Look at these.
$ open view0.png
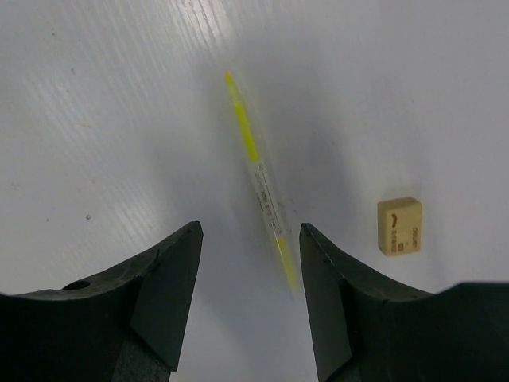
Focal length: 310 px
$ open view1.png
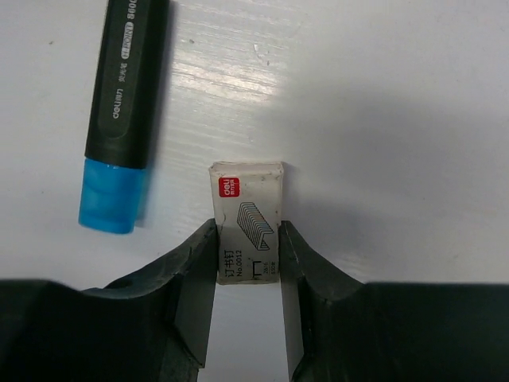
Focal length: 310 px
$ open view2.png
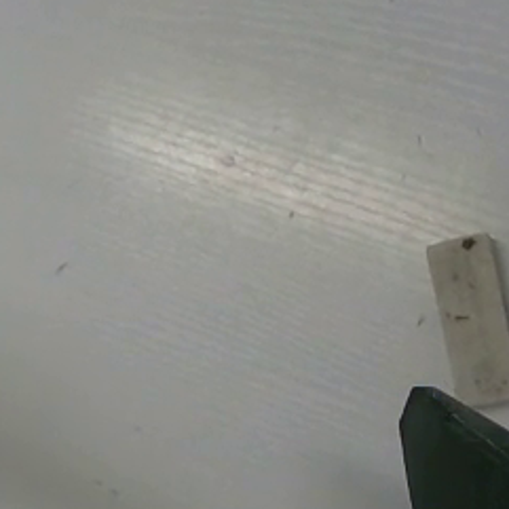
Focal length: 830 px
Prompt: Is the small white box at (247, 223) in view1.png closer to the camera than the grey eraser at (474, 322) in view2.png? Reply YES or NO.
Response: YES

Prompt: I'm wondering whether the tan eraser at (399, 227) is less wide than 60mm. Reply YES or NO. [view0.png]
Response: YES

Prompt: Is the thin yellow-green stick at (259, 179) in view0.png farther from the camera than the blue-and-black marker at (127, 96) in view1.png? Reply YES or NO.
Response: YES

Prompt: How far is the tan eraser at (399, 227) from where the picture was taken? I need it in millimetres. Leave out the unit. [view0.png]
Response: 182

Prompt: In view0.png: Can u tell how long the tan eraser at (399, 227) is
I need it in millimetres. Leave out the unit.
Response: 35

